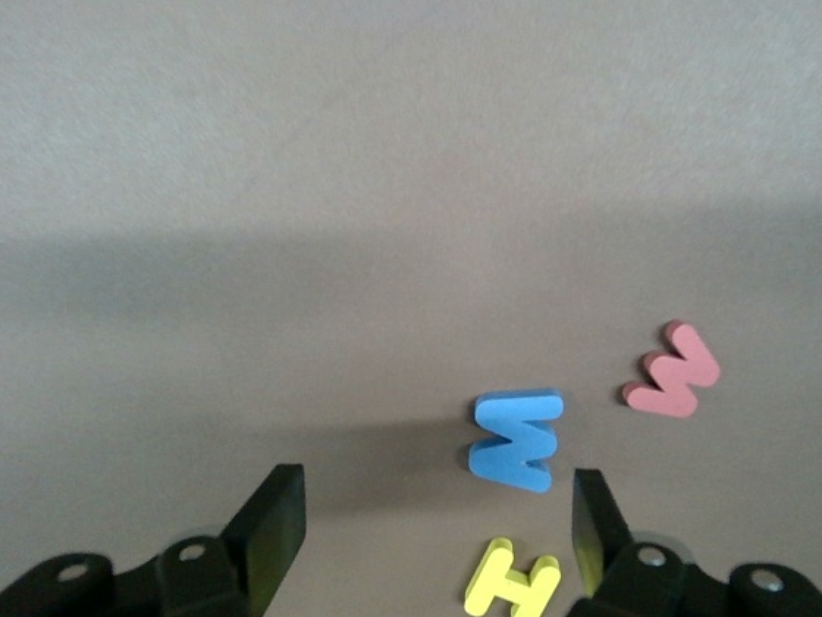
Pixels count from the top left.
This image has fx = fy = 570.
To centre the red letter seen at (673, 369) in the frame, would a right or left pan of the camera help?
Right.
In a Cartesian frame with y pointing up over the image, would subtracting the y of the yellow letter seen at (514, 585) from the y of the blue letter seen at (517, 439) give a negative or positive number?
Positive.
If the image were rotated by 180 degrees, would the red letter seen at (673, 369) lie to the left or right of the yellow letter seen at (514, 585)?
Left.
